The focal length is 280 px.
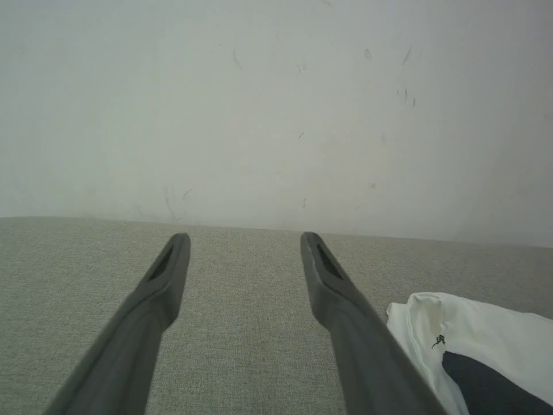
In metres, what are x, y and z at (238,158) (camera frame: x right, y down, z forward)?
(-0.072, -0.088, 0.513)

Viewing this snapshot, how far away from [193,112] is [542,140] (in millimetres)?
647

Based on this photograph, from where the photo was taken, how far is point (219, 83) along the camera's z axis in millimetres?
448

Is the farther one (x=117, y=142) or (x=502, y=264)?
(x=117, y=142)

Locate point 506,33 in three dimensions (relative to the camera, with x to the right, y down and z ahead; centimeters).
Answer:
(36.2, -27.4, 44.6)

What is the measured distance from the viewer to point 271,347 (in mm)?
230

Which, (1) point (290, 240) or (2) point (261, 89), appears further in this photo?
(2) point (261, 89)

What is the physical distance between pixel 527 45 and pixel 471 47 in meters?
0.097

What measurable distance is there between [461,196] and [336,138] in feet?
0.968

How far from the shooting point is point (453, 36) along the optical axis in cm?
44.2

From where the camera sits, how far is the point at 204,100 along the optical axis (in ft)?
1.500

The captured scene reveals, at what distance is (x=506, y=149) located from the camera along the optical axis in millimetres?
548

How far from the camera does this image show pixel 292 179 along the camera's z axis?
54.3cm

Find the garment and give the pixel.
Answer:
[510, 340]

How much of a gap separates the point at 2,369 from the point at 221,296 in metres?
0.173

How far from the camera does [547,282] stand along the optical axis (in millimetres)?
375

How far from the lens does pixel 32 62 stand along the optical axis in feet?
1.318

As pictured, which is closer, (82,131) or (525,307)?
(525,307)
